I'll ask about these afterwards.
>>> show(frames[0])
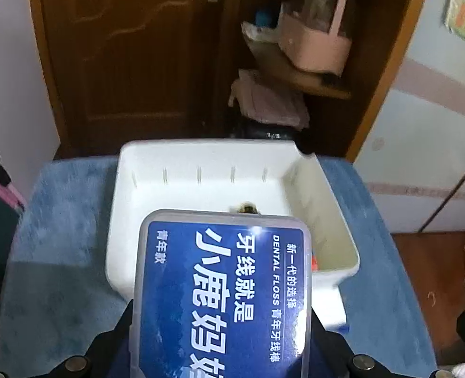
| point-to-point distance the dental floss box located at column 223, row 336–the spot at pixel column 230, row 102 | 1.384 metres |
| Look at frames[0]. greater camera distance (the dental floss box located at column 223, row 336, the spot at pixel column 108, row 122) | the spot at pixel column 108, row 122 |
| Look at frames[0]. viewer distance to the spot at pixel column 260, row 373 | 0.075 metres |
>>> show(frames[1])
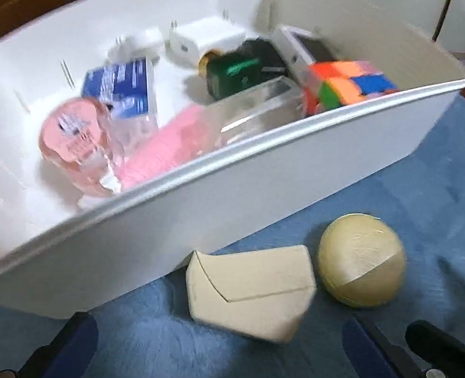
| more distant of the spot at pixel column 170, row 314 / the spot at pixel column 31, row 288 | the spot at pixel column 170, row 314 |
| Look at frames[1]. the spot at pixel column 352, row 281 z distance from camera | 0.133 metres |
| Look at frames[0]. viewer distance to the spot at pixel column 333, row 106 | 0.955 metres |
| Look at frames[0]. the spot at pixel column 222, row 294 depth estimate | 0.085 metres |
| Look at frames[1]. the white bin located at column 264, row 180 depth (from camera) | 0.110 metres |
